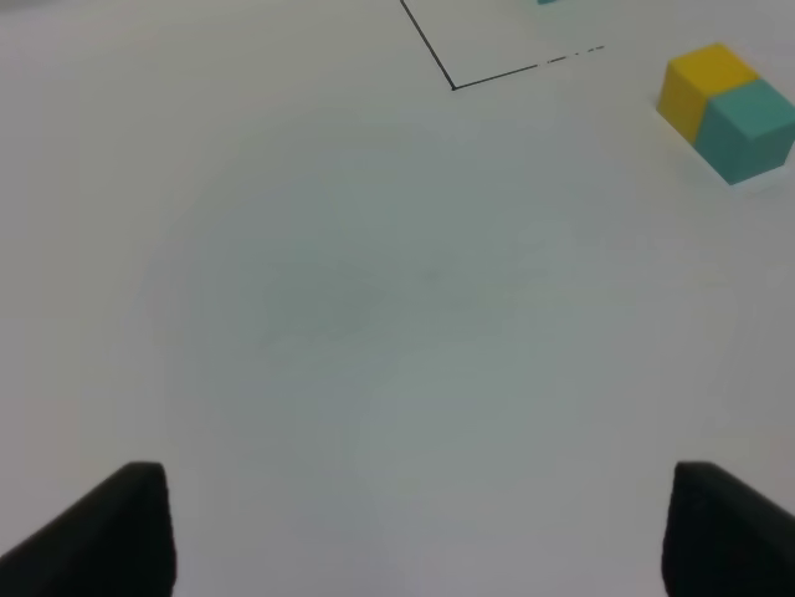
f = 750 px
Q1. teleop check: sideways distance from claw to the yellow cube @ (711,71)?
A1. 18.2 cm to the right.

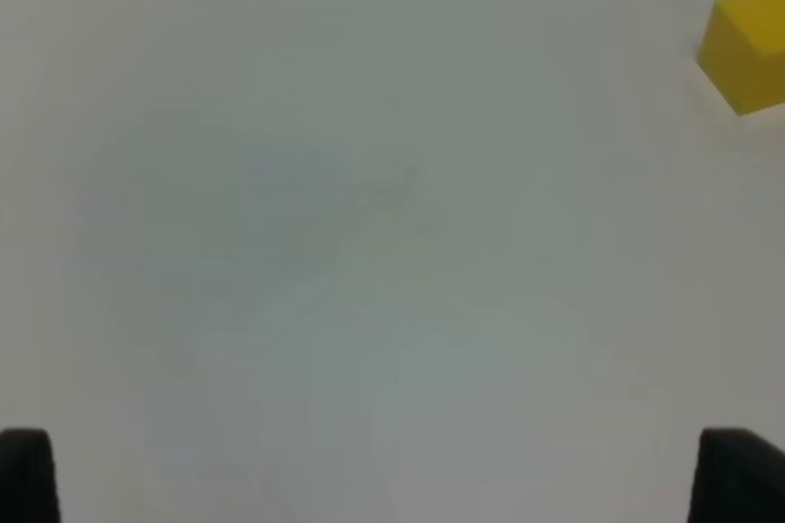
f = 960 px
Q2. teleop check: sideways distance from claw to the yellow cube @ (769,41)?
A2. 17.6 cm to the right.

